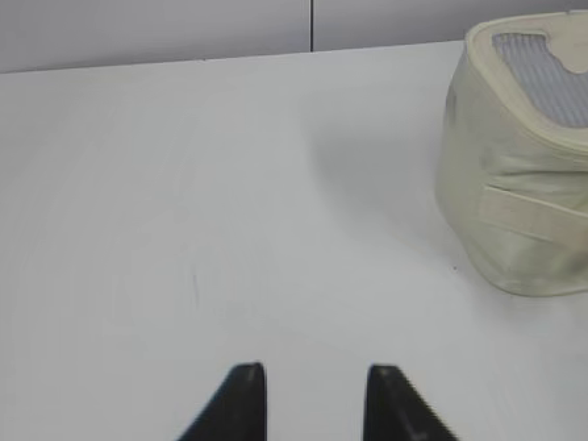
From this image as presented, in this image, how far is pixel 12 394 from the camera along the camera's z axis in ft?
1.20

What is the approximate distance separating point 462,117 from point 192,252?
19.9cm

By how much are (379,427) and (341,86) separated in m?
0.52

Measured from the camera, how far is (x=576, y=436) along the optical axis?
34.7 centimetres

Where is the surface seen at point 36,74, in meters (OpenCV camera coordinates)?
(-0.236, -0.134, 0.603)

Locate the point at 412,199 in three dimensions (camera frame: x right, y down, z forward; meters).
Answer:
(0.089, -0.016, 0.483)

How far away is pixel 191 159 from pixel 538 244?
0.888 ft

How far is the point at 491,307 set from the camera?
40.9 cm

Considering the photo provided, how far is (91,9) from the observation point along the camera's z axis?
598mm

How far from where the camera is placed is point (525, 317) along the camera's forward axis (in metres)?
0.40

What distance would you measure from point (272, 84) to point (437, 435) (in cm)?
52.7

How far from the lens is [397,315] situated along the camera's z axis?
405 mm

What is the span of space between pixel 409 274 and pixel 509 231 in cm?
7.3

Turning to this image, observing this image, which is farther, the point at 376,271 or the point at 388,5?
the point at 388,5

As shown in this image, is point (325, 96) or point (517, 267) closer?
point (517, 267)

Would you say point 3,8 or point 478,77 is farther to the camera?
point 3,8

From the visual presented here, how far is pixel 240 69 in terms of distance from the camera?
614 mm

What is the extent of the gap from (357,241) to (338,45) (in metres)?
0.28

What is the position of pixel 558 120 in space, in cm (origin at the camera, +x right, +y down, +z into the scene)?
(14.0, -5.3, 34.3)

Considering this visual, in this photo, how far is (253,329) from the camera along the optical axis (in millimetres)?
397

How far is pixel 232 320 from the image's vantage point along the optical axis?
0.40m
